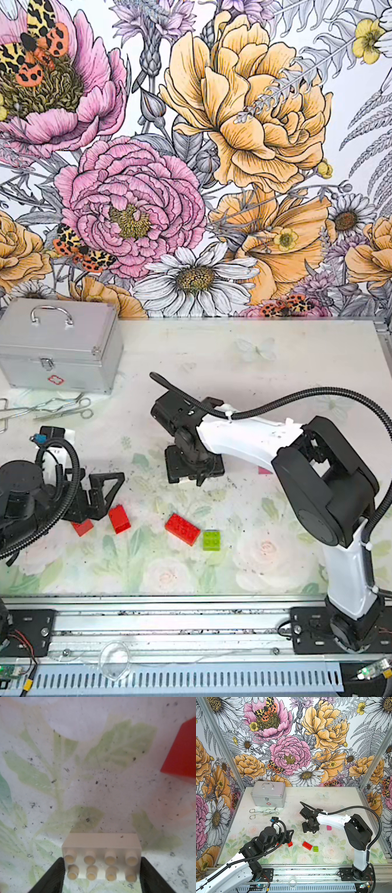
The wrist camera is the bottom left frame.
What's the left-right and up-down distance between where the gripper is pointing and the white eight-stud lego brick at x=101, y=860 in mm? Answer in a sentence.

Aiming the tool tip at the white eight-stud lego brick at x=101, y=860 without moving forward requires 1 mm to the left and 8 mm up.

